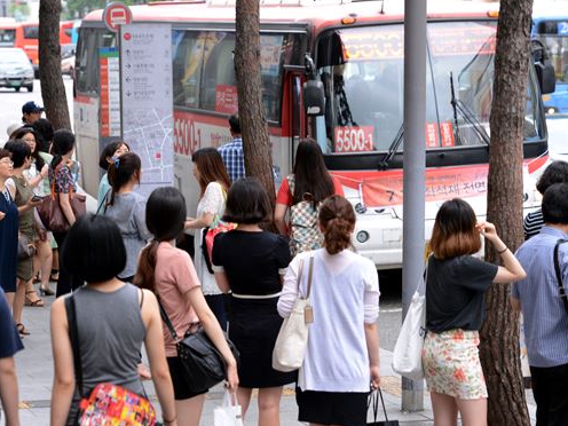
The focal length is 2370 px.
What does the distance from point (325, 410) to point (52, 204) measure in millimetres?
9058

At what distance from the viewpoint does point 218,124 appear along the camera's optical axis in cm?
2862

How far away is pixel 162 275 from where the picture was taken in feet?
37.0

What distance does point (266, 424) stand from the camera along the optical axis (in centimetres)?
1255

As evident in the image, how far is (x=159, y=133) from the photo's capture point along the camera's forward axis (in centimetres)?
2181

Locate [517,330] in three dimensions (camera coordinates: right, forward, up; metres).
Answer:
(1.33, 13.51, -0.67)

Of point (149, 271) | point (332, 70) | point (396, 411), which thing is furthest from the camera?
point (332, 70)

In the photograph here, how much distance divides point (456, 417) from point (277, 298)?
1141mm

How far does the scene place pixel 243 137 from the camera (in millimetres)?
21537

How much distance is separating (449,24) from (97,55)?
41.5 feet

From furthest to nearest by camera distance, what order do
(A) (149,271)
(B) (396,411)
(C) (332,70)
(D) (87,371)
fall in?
(C) (332,70) → (B) (396,411) → (A) (149,271) → (D) (87,371)

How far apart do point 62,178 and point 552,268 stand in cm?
864

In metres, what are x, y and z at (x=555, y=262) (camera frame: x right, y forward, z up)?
(1.38, 12.00, -0.25)

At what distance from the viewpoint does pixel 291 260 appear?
41.4 ft

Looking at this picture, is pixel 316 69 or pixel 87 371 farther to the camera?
pixel 316 69

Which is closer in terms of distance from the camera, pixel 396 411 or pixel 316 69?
pixel 396 411

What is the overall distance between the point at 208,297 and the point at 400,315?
718cm

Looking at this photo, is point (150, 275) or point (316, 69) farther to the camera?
point (316, 69)

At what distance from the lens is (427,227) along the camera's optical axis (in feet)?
78.2

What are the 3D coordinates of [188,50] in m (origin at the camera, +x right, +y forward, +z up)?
(-1.25, 30.81, 2.11)

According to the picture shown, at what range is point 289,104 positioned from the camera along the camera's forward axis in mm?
25205

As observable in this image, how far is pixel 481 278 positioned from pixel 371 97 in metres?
12.7

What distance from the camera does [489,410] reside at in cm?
1356
